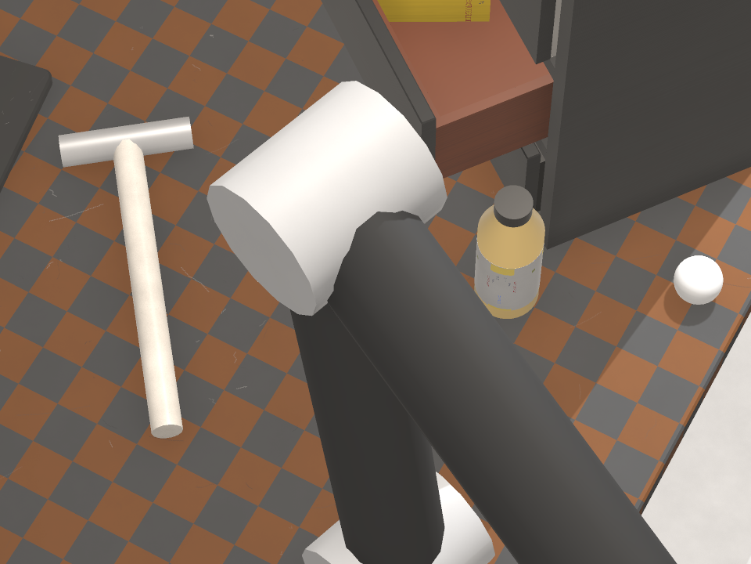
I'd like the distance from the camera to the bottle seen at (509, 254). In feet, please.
6.7 feet
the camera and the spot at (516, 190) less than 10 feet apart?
Yes
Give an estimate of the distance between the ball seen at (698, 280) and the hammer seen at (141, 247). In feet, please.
1.5 feet
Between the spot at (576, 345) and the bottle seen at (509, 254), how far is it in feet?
0.4 feet
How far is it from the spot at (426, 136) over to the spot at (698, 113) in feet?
0.8 feet
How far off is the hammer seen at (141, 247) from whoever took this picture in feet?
7.0 feet
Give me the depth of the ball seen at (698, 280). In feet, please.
6.9 feet
